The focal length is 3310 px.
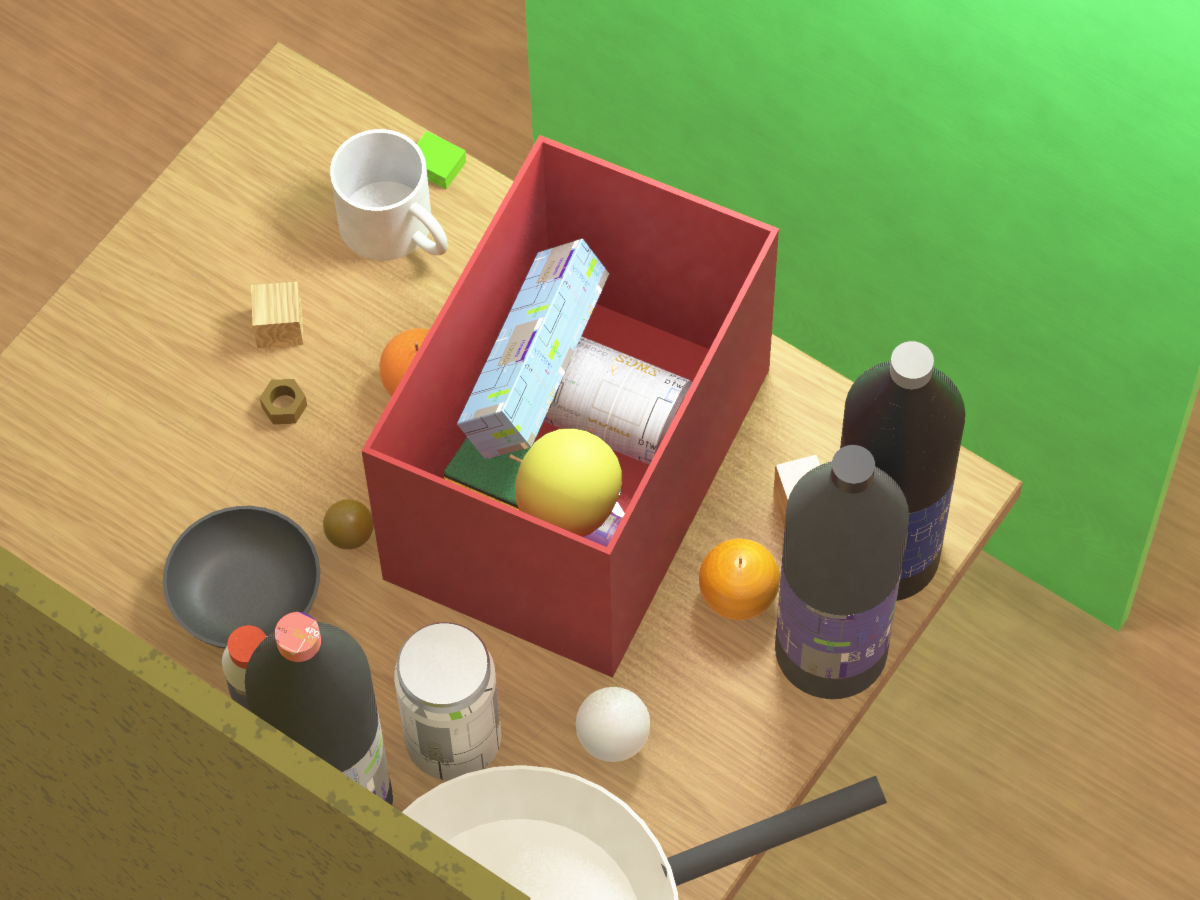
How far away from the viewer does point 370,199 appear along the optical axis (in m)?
2.764

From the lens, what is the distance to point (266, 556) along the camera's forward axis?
8.569ft

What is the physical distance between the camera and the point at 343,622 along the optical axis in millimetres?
2589

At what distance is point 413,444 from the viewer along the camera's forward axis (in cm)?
252.0

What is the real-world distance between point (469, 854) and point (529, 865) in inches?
1.82

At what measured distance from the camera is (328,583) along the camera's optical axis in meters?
2.605

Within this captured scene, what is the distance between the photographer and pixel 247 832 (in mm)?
2099

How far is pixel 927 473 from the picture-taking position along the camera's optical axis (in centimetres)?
240.2

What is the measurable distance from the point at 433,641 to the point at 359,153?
49.3 centimetres

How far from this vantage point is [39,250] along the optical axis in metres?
3.837

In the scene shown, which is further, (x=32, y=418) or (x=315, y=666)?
(x=32, y=418)

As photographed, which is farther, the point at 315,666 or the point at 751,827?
the point at 751,827

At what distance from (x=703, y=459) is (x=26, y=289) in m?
1.462

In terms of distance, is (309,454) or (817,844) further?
(817,844)

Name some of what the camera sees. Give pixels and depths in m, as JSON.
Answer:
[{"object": "nut", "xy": [282, 390], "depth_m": 2.676}, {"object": "jar", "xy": [448, 700], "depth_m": 2.403}]

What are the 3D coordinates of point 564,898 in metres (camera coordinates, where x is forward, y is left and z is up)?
(2.478, 0.027, -0.336)

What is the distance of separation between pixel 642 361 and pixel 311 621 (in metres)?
0.480

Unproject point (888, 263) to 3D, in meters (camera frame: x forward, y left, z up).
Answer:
(3.273, -0.285, 0.184)
